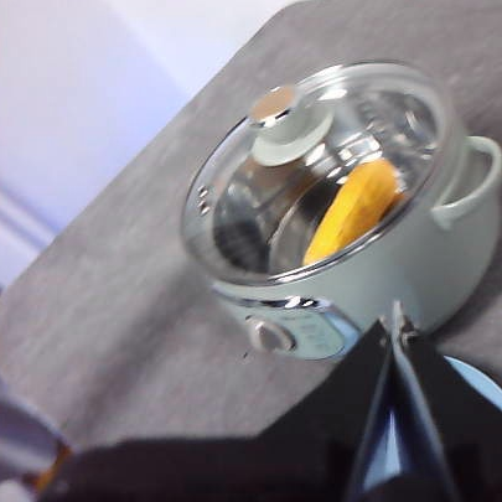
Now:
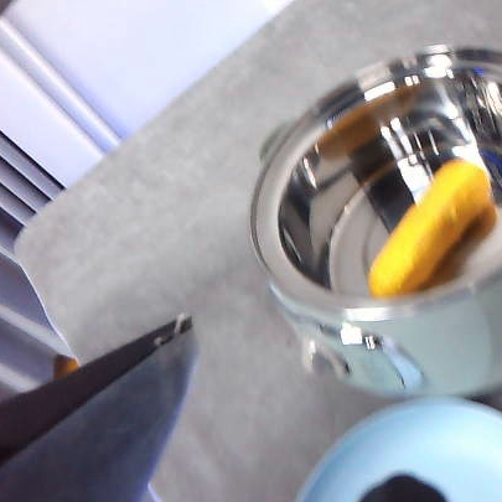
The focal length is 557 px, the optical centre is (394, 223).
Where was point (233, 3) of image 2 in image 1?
[160, 99]
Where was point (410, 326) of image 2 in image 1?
[335, 277]
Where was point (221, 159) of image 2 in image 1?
[163, 219]
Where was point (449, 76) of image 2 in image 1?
[345, 95]
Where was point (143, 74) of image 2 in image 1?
[80, 178]
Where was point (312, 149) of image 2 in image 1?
[244, 173]
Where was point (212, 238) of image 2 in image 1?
[163, 287]
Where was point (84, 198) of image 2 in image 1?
[35, 282]
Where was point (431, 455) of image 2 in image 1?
hidden
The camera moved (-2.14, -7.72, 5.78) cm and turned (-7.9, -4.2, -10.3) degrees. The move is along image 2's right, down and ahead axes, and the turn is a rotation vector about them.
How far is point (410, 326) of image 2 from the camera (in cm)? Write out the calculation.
Same point in image 1: (335, 277)
Lens distortion: small
Without the rotation = (335, 277) rotated by (7.9, 4.2, 10.3) degrees = (374, 193)
Disparity in y = 193 - 326 = -133 px
Pixels from centre = 193 - 223 = -30 px
Depth = (focal length * move down - pixels from centre * move ahead) / disparity = (557 * (-7.72) - (-30) * 5.78) / (-133) = (-4300.04 - (-173.4)) / (-133) = -4126.64 / (-133) = 31.0 cm
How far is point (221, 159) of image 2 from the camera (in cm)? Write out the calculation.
Same point in image 1: (163, 219)
Lens distortion: small
Without the rotation = (163, 219) rotated by (7.9, 4.2, 10.3) degrees = (217, 106)
Disparity in y = 106 - 159 = -53 px
Pixels from centre = 106 - 223 = -117 px
Depth = (focal length * move down - pixels from centre * move ahead) / disparity = (557 * (-7.72) - (-117) * 5.78) / (-53) = (-4300.04 - (-676.26)) / (-53) = -3623.78 / (-53) = 68.4 cm
